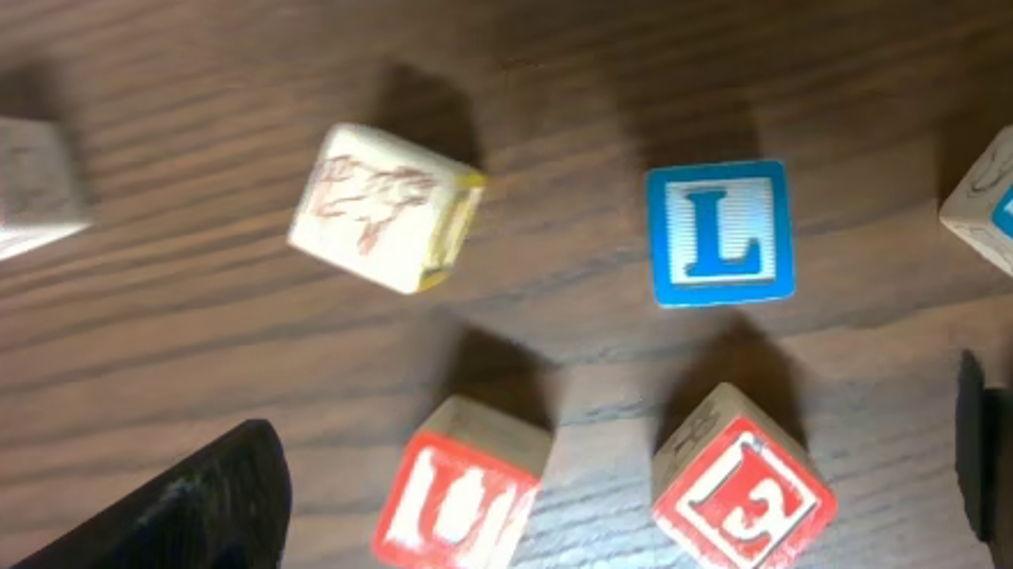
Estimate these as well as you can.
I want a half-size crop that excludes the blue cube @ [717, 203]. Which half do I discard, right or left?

right

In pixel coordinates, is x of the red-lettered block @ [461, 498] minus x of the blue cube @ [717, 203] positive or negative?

negative

